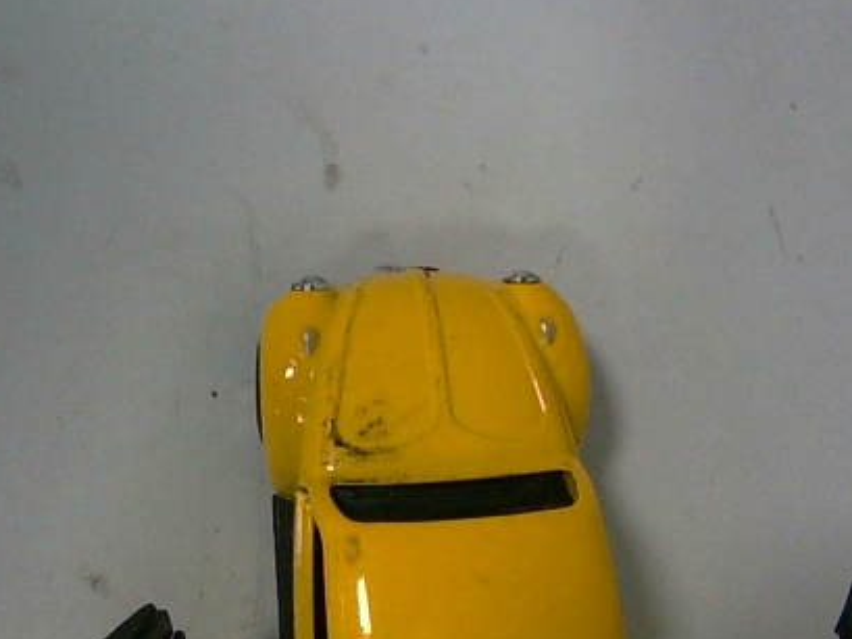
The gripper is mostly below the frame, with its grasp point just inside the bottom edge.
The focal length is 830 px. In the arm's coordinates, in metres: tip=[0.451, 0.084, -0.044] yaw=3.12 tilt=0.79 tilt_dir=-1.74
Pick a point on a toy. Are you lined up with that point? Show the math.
Toy: pixel (448, 604)
Going straight down, the gripper lands at: (471, 612)
Error right in the image: about -0.004 m
Error up in the image: about 0.001 m
Image right, in the arm's axes = (cos(yaw), sin(yaw)) = (cos(3.12), sin(3.12)) = (-1.000, 0.022)
Image up, in the arm's axes = (-sin(yaw), cos(yaw)) = (-0.022, -1.000)
Move = error right * image right + error up * image up = -0.004 * (-1.000, 0.022) + 0.001 * (-0.022, -1.000) = (0.004, -0.001) m
Target = tip + move = (0.451, 0.084) + (0.004, -0.001) = (0.455, 0.083) m
Distance to move = sqrt(0.004^2 + (-0.001)^2) = 0.004 m
Lined up (within 0.02 m)? 0.004 < 0.02, so yes
